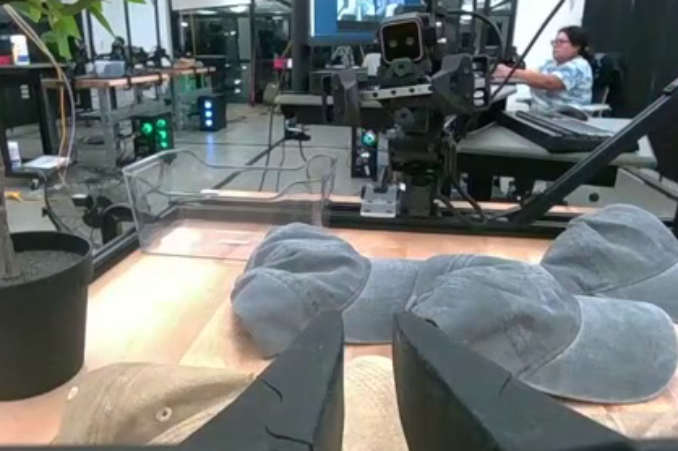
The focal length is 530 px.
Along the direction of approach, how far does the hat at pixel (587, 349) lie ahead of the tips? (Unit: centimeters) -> Approximately 24.2 cm.
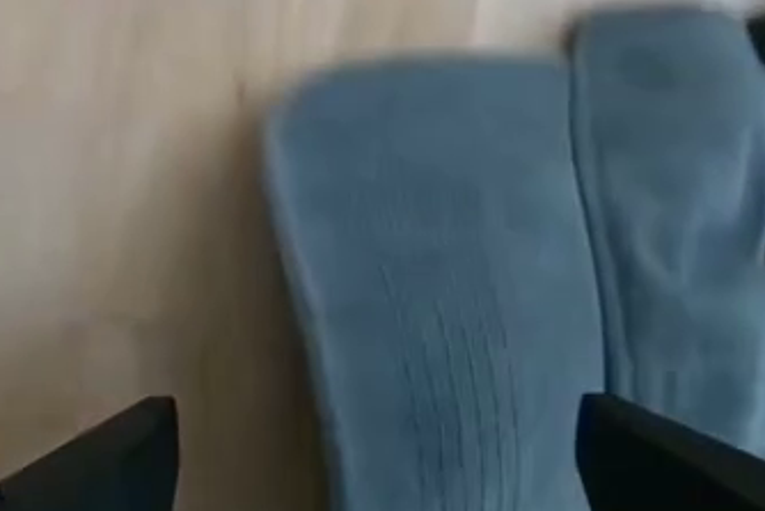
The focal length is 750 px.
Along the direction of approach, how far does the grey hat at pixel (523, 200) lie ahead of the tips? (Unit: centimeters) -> Approximately 5.4 cm.
